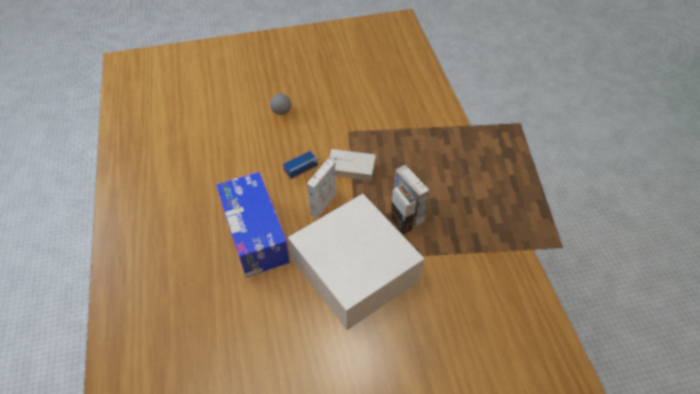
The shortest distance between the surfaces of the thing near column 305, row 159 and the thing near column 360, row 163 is 2.1cm.
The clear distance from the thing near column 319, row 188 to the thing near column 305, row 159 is 6.4cm.
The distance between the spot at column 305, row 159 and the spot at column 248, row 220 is 19.4cm.
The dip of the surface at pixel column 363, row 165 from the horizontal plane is 0°.
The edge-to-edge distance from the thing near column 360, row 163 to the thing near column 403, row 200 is 9.0cm.
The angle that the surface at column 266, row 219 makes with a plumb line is 90°.
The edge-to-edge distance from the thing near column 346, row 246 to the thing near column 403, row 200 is 3.3cm.
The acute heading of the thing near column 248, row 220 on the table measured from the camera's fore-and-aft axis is 21°.
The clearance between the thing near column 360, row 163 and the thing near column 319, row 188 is 3.6cm.
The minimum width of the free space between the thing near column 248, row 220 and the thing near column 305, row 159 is 5.8cm.
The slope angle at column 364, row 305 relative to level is 89°.
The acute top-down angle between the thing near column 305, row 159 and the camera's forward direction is 57°.
